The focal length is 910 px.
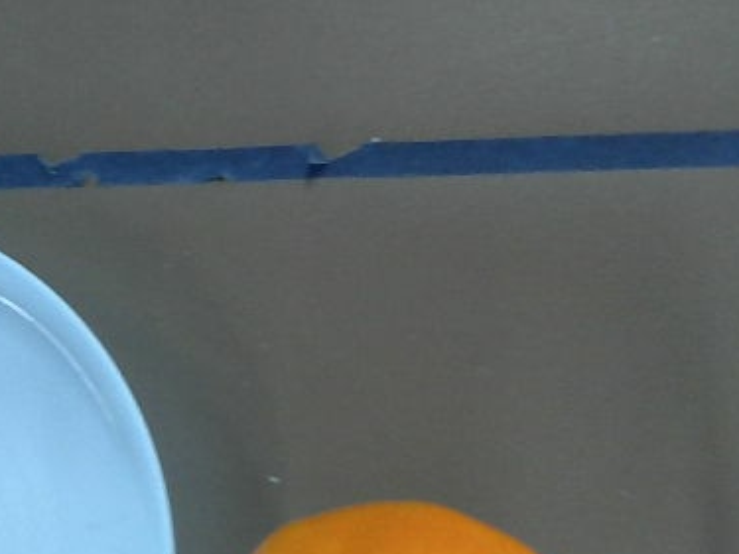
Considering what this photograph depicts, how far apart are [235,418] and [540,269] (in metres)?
0.09

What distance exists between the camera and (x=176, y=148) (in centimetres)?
25.6

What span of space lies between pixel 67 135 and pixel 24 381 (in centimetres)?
7.1

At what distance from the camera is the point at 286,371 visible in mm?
249

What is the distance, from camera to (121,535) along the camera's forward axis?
242 millimetres

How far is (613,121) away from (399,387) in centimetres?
9.3

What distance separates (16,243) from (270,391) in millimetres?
84

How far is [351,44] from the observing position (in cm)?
25.7

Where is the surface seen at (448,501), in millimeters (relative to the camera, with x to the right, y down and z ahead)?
(21, 60, 245)

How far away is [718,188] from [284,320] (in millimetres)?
122

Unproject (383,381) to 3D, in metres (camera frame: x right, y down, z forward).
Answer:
(0.004, 0.028, 0.248)

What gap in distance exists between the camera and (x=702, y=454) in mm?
243

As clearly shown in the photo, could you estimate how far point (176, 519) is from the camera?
24.7 cm

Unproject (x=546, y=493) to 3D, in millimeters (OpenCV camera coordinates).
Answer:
(46, 57, 244)

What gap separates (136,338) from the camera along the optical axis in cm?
25.1

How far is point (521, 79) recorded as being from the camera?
254 mm

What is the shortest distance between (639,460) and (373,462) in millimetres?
70

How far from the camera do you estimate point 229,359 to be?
250 mm
